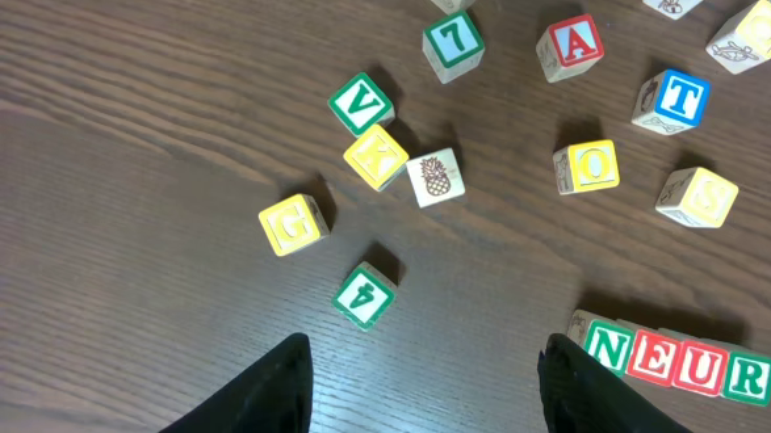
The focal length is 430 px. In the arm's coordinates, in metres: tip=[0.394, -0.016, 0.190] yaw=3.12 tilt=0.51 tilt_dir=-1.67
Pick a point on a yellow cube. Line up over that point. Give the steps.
Yellow cube: pixel (374, 155)
Spot straight below the gripper: (409, 273)
Gap right in the image ≈ -0.023 m
Gap up in the image ≈ 0.076 m
Image right, in the arm's axes = (cos(yaw), sin(yaw)) = (cos(3.12), sin(3.12)) = (-1.000, 0.022)
Image up, in the arm's axes = (-sin(yaw), cos(yaw)) = (-0.022, -1.000)
Move = gap right × image right + gap up × image up = -0.023 × (-1.000, 0.022) + 0.076 × (-0.022, -1.000) = (0.021, -0.077) m
New position = tip + move = (0.394, -0.016) + (0.021, -0.077) = (0.415, -0.093) m
Distance to move = √(0.021² + (-0.077)²) = 0.080 m
Lined up before the move (within 0.02 m)? 0.080 ≥ 0.02, so no
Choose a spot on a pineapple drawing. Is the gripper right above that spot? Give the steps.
Pineapple drawing: pixel (436, 179)
Spot straight below the gripper: (409, 273)
Gap right in the image ≈ 0.016 m
Gap up in the image ≈ 0.061 m
Image right, in the arm's axes = (cos(yaw), sin(yaw)) = (cos(3.12), sin(3.12)) = (-1.000, 0.022)
Image up, in the arm's axes = (-sin(yaw), cos(yaw)) = (-0.022, -1.000)
Move = gap right × image right + gap up × image up = 0.016 × (-1.000, 0.022) + 0.061 × (-0.022, -1.000) = (-0.017, -0.061) m
New position = tip + move = (0.394, -0.016) + (-0.017, -0.061) = (0.377, -0.077) m
Distance to move = √((-0.017)² + (-0.061)²) = 0.063 m
Lined up (within 0.02 m)? 0.063 ≥ 0.02, so no
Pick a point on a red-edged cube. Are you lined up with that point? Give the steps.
Red-edged cube: pixel (654, 356)
Spot straight below the gripper: (409, 273)
Gap right in the image ≈ 0.152 m
Gap up in the image ≈ -0.049 m
Image right, in the arm's axes = (cos(yaw), sin(yaw)) = (cos(3.12), sin(3.12)) = (-1.000, 0.022)
Image up, in the arm's axes = (-sin(yaw), cos(yaw)) = (-0.022, -1.000)
Move = gap right × image right + gap up × image up = 0.152 × (-1.000, 0.022) + (-0.049) × (-0.022, -1.000) = (-0.151, 0.052) m
New position = tip + move = (0.394, -0.016) + (-0.151, 0.052) = (0.243, 0.036) m
Distance to move = √((-0.151)² + 0.052²) = 0.160 m
Lined up (within 0.02 m)? 0.160 ≥ 0.02, so no
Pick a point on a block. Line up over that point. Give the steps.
Block: pixel (754, 34)
Spot straight below the gripper: (409, 273)
Gap right in the image ≈ 0.219 m
Gap up in the image ≈ 0.156 m
Image right, in the arm's axes = (cos(yaw), sin(yaw)) = (cos(3.12), sin(3.12)) = (-1.000, 0.022)
Image up, in the arm's axes = (-sin(yaw), cos(yaw)) = (-0.022, -1.000)
Move = gap right × image right + gap up × image up = 0.219 × (-1.000, 0.022) + 0.156 × (-0.022, -1.000) = (-0.222, -0.151) m
New position = tip + move = (0.394, -0.016) + (-0.222, -0.151) = (0.172, -0.167) m
Distance to move = √((-0.222)² + (-0.151)²) = 0.268 m
Lined up before the move (within 0.02 m)? 0.268 ≥ 0.02, so no
